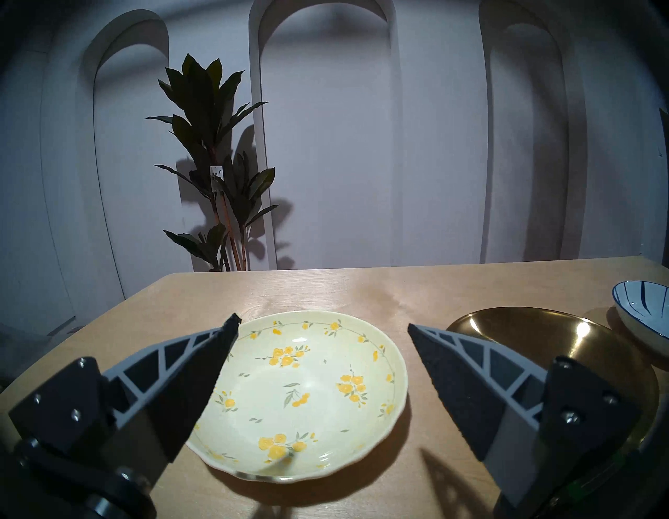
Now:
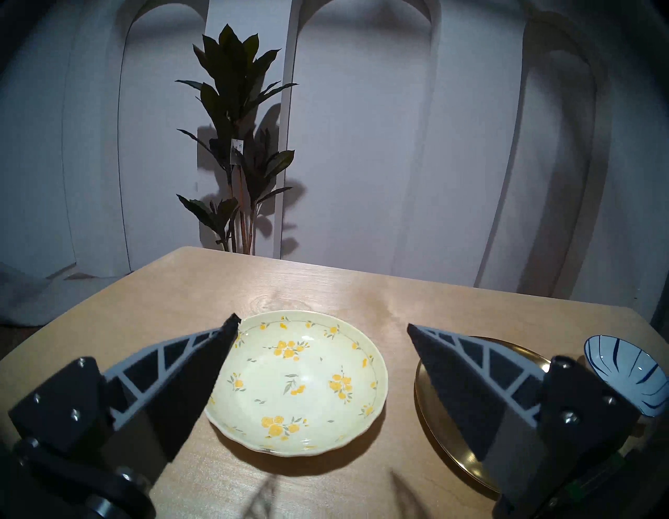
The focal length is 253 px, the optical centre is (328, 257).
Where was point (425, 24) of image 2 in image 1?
[381, 24]
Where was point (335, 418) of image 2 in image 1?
[349, 426]
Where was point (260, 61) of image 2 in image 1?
[226, 85]
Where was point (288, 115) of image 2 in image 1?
[263, 135]
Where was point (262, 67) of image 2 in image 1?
[229, 91]
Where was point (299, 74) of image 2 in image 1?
[267, 92]
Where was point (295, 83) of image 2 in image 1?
[264, 101]
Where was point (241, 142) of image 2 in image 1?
[220, 169]
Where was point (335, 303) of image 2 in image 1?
[334, 302]
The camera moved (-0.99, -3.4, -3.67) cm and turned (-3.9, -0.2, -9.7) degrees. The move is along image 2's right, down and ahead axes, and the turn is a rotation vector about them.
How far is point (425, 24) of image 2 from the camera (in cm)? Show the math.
Match in image 1: (381, 24)
Lens distortion: too large to triangulate
Depth by eye: about 124.3 cm
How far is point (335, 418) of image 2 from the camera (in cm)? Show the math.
Match in image 1: (349, 426)
Lens distortion: too large to triangulate
Depth by eye: about 21.6 cm
